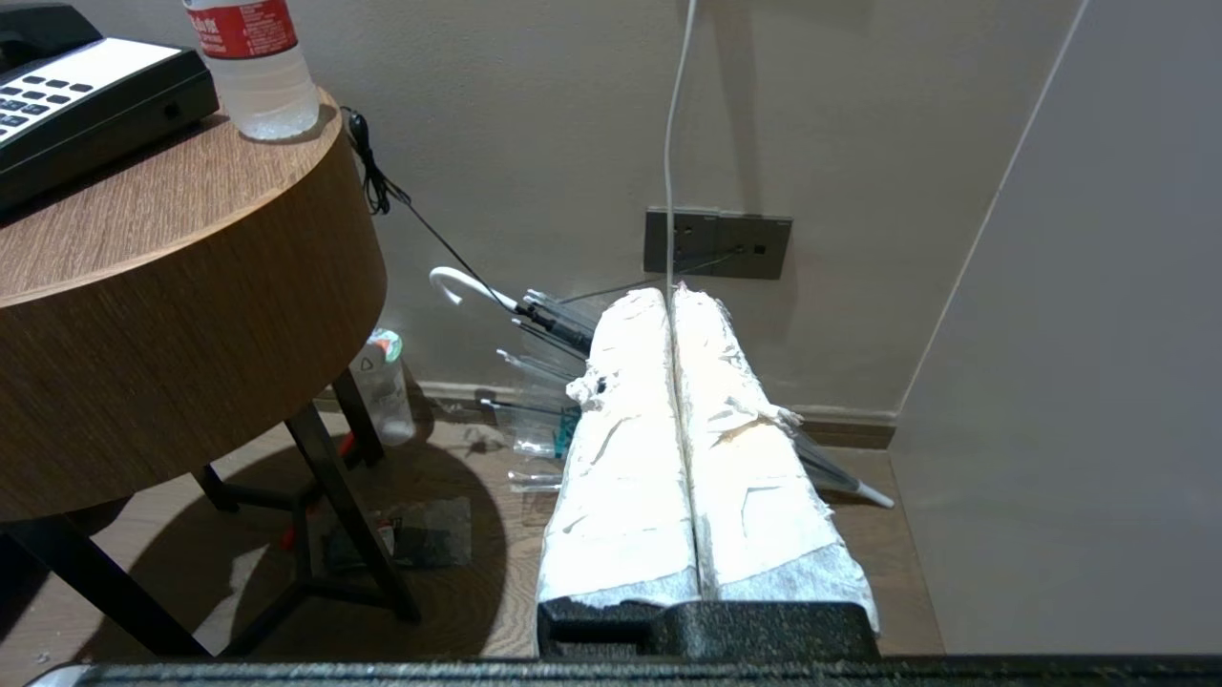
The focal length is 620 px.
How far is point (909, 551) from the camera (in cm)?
87.3
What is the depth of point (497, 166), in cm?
73.1
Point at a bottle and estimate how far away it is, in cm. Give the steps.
Position in the image: (252, 31)
Edges: (213, 76), (298, 47)
Size in pixels = √((298 − 213)² + (76 − 47)²) = 90 px
True size ≈ 6.4 cm
Depth = focal length × true size ÷ size in pixels = 620 × 6.4 ÷ 90 = 44.1 cm
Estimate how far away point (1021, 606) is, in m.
0.61
